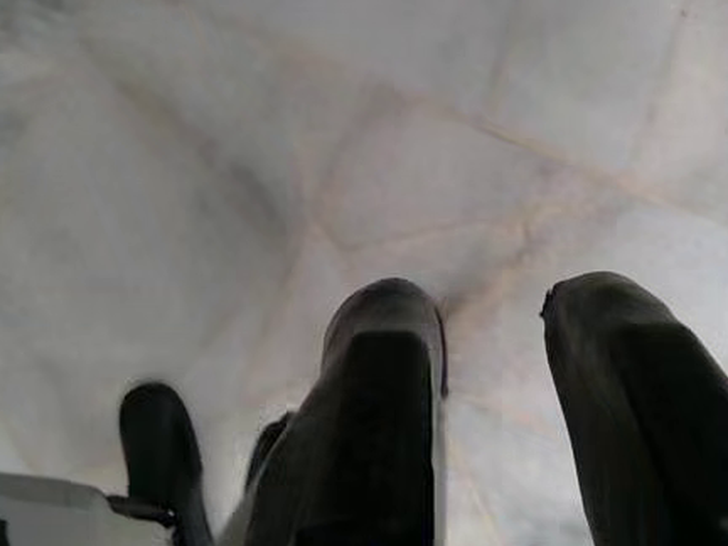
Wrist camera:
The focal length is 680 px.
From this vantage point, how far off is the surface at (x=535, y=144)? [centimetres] 62.6 cm.
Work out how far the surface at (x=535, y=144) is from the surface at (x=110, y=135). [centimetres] 41.8 cm
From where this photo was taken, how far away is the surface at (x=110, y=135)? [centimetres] About 67.8 cm from the camera.
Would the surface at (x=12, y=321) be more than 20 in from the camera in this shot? Yes.
